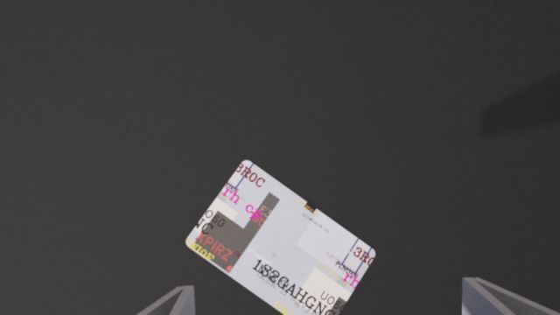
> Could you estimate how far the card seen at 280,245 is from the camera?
26.8 centimeters
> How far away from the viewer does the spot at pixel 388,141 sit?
28.7 centimeters
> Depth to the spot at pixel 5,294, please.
24.7 centimeters
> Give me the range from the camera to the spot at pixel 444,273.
27.9 centimeters
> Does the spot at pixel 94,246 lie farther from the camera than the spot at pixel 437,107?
no
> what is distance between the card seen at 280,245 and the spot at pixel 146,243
6.8 centimeters
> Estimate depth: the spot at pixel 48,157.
25.9 centimeters
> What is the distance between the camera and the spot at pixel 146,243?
26.0 centimeters
